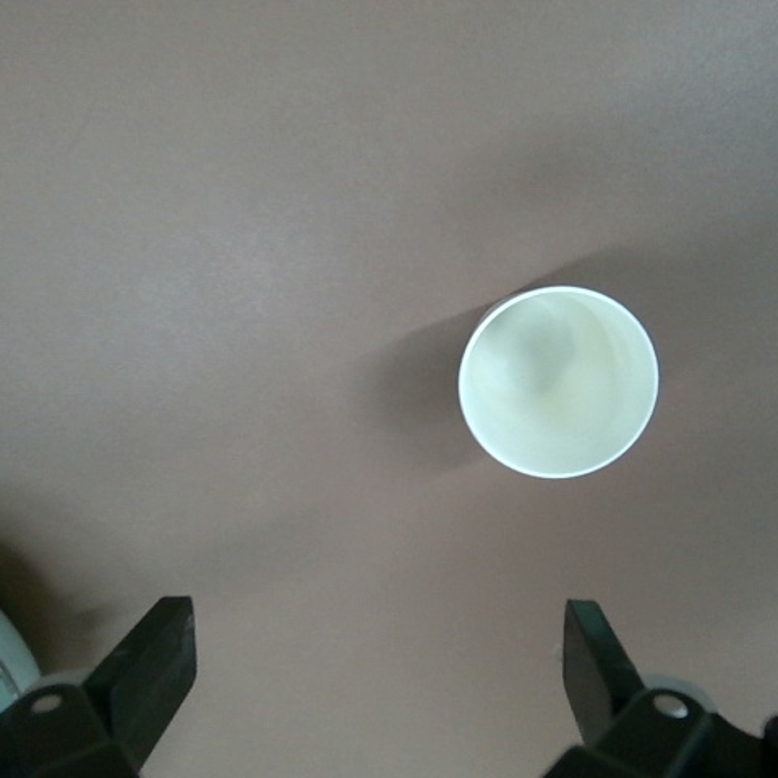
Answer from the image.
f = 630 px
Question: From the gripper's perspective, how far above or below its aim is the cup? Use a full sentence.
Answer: The vertical component of the cup's offset from the gripper axis, in the wrist image, is 64 mm up.

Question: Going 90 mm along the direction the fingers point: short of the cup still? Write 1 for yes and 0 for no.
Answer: 1

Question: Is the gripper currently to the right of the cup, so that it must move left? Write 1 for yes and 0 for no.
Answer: 0

